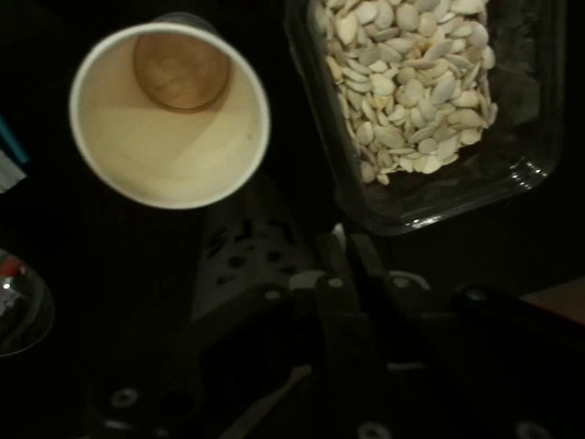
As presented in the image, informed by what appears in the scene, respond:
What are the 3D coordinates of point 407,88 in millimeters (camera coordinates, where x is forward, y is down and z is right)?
(295, -85, 74)

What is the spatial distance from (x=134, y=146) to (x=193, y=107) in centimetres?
7.2

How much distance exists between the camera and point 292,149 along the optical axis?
0.341 meters

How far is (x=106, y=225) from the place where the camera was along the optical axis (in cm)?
35.1

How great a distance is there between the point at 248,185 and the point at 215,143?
6.9 centimetres

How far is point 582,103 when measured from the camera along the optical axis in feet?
1.188

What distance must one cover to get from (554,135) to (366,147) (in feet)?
0.372

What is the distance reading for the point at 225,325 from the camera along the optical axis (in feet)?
0.349

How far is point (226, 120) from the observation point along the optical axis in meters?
0.269

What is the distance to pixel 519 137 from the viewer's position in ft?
1.034

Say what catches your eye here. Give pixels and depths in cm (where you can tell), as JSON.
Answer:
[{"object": "clear rectangular tub", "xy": [432, 210]}, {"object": "paper cup", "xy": [169, 183], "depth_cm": 23.4}]

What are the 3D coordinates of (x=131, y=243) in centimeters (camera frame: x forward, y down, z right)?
(36.4, 2.0, -13.4)

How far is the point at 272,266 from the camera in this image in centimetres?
23.4

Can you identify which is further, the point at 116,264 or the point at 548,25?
the point at 116,264

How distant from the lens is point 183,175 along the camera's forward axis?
0.242 metres

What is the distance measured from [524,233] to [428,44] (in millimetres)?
230

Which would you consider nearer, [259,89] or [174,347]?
[174,347]

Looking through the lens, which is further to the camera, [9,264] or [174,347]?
[9,264]
